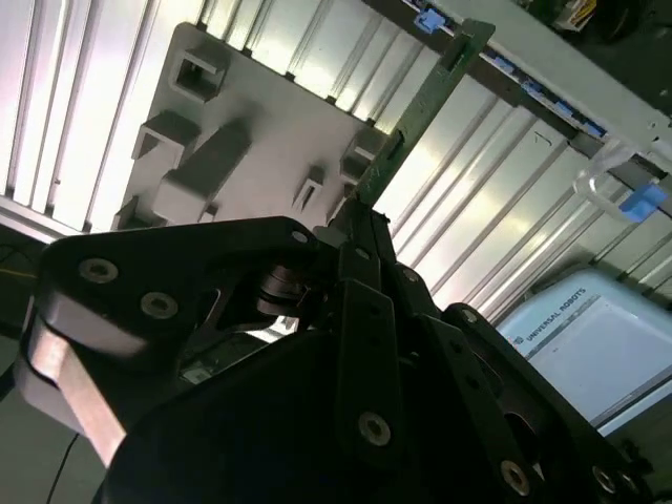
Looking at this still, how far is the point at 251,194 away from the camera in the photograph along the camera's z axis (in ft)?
1.316

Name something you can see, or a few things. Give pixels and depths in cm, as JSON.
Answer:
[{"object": "plate", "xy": [264, 138], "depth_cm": 37.3}, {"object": "green ram", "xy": [425, 100], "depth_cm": 16.6}]

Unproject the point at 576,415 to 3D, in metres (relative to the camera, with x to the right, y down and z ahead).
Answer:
(0.057, 0.039, 0.097)

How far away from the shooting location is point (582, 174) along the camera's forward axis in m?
0.247

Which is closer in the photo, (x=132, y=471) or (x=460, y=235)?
(x=132, y=471)

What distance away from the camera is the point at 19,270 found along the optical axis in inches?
58.40

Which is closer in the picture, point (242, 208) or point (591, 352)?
point (242, 208)

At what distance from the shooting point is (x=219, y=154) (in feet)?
1.054

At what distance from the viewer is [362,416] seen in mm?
67

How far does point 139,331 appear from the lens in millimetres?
67

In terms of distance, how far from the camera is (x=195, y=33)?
0.330 metres

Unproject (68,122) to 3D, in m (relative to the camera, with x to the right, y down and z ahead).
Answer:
(-0.245, -0.117, 0.380)

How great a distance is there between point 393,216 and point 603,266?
0.757 ft

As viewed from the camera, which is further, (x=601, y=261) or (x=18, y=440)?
(x=18, y=440)

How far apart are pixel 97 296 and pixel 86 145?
391 mm

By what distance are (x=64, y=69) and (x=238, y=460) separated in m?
0.413

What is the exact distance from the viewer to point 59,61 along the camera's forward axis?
352 millimetres

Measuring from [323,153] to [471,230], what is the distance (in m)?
0.168
